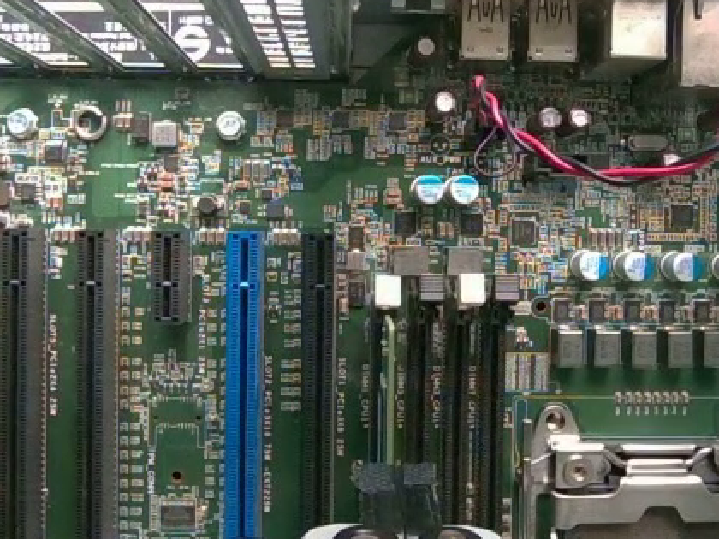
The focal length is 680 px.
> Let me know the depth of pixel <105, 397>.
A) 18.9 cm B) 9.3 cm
A
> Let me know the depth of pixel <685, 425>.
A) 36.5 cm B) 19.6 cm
B
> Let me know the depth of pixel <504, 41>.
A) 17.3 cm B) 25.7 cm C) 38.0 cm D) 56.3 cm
A
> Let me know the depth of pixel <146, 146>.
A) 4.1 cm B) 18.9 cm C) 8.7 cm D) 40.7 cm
B
